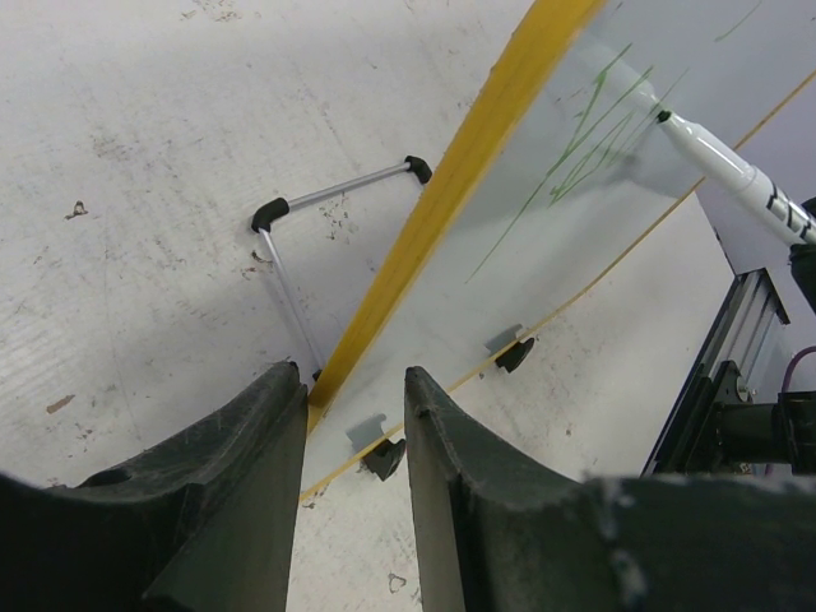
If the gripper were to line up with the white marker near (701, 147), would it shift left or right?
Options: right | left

right

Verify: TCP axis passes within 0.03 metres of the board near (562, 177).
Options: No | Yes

No

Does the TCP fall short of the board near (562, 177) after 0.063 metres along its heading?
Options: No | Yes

No

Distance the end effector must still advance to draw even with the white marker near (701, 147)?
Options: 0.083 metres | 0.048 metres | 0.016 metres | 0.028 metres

0.048 metres

